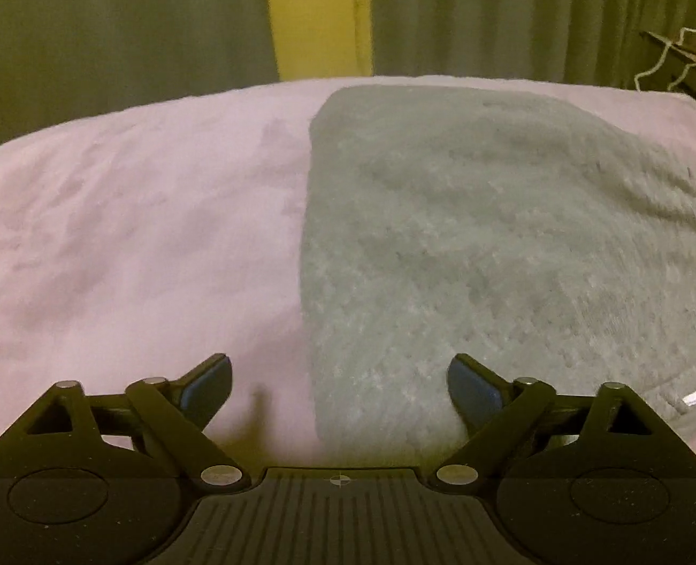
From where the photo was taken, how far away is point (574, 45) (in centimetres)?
109.0

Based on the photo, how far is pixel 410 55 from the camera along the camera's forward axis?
1.118m

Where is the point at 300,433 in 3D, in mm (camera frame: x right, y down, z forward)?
(-24, 78, 198)

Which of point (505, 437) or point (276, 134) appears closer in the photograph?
point (505, 437)

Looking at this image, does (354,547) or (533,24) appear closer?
(354,547)

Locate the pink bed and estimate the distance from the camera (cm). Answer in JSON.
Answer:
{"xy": [97, 231], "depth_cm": 29.9}

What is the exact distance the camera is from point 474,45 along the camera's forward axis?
1.096m

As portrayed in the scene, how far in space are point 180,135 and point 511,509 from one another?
1.510 feet

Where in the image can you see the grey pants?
[498,241]

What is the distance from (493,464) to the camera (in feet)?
0.222

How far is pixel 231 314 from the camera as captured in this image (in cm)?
25.2

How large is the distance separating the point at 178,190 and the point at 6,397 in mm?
234

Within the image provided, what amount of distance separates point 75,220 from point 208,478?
1.138 ft

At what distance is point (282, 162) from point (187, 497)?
0.339 m

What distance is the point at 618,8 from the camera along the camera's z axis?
95.6 cm

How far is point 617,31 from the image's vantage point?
102.8 cm

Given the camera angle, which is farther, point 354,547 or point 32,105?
point 32,105

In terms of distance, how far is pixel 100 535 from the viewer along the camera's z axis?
0.043 m

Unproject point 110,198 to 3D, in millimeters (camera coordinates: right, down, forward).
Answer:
(-224, -78, 329)
